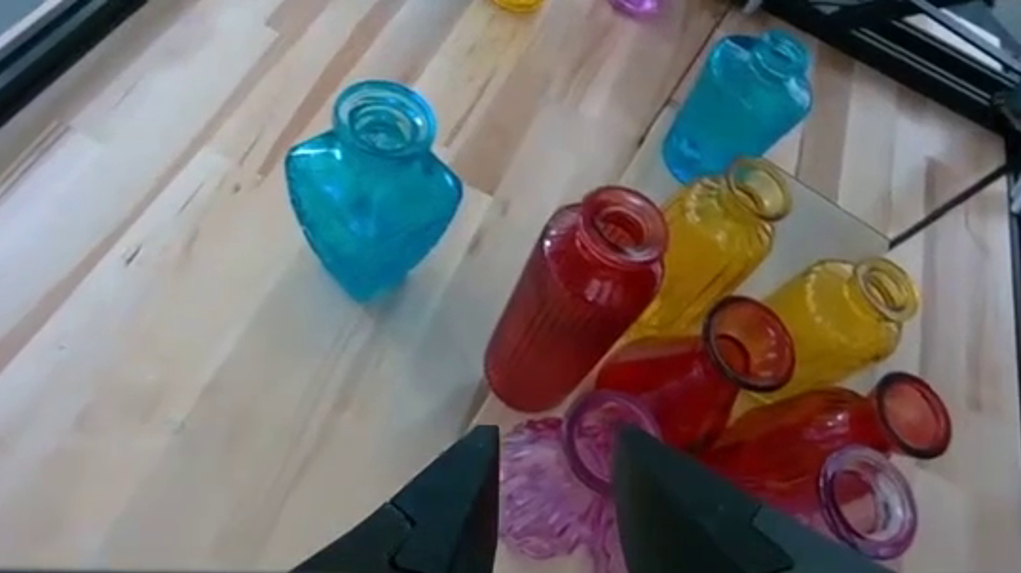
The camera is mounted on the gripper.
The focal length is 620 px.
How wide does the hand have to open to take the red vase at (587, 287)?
5.0 cm.

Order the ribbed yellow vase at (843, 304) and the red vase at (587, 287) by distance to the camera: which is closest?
The red vase.

